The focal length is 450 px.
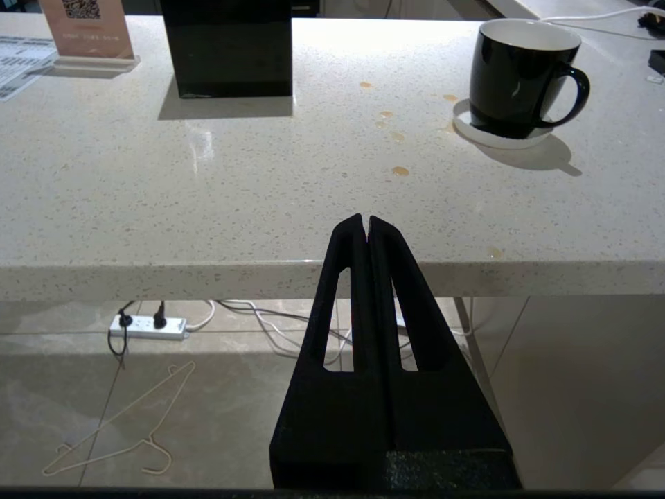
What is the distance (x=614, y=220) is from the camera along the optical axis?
1.269 ft

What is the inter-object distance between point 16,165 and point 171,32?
0.677 ft

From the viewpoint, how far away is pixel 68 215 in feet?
1.195

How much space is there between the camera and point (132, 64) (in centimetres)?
60.4

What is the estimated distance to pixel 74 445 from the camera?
107.4 cm

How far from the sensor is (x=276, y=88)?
538mm

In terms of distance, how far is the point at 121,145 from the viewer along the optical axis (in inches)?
17.67

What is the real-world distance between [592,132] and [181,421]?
1.073 meters

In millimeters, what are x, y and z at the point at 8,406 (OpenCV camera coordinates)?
(-844, 409, 1139)

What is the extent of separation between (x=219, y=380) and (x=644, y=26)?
1.210m

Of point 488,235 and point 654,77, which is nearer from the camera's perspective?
point 488,235

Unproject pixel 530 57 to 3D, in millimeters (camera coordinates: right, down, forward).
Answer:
(180, -175, 414)

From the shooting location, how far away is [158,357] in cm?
124.8

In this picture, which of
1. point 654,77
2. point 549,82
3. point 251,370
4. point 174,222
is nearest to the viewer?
point 174,222

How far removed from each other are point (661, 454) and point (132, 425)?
1.087 metres

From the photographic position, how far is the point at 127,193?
1.278 feet

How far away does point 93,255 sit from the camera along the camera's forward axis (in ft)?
1.086

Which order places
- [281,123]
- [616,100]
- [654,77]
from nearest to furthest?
[281,123], [616,100], [654,77]

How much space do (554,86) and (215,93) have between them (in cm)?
36.7

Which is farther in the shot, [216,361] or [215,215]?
[216,361]

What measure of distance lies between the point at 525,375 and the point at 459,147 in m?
0.673

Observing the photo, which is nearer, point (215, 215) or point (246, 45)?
point (215, 215)

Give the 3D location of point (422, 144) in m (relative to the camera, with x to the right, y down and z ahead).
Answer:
(0.092, -0.108, 0.469)
